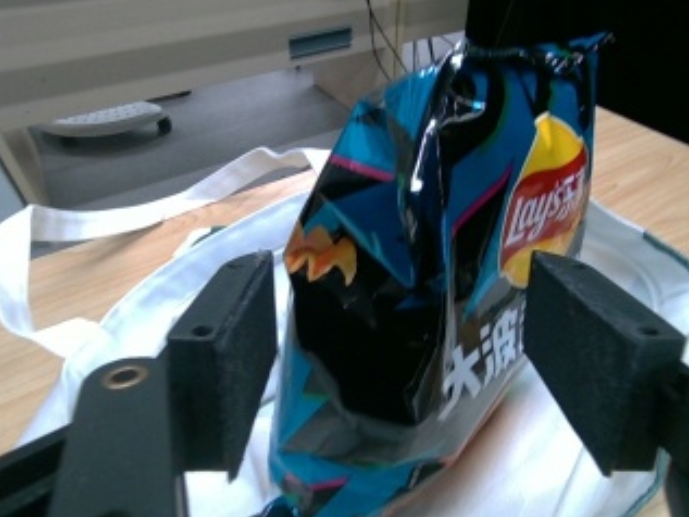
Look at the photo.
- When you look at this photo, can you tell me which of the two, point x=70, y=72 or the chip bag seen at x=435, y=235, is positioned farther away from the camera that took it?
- Point x=70, y=72.
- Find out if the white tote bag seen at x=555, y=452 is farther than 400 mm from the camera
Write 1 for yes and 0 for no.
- 0
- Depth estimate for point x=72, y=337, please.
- 220 mm.
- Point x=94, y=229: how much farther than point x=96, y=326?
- 140 mm.
